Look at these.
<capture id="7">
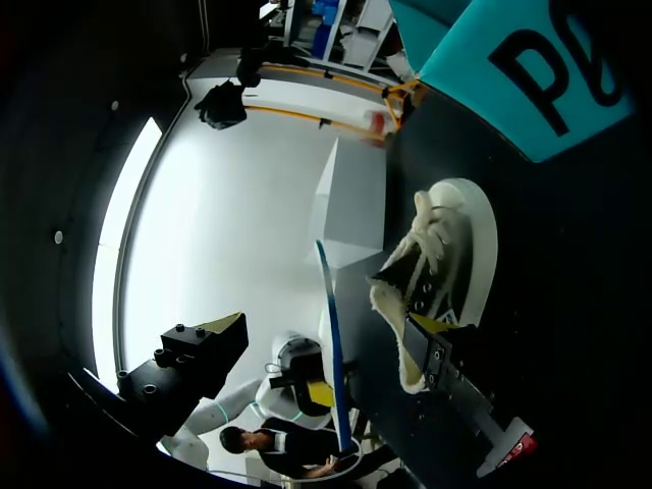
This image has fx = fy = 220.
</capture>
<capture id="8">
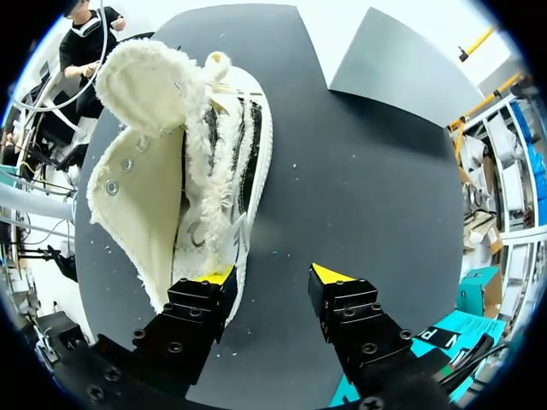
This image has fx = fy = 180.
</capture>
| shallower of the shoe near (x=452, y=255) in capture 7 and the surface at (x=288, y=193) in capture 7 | The shoe near (x=452, y=255) in capture 7. |
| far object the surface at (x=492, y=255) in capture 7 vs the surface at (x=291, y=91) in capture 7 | The surface at (x=291, y=91) in capture 7. |
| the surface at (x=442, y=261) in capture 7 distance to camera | 183 mm. |
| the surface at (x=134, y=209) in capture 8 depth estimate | 97 mm. |
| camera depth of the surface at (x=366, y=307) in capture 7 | 503 mm. |
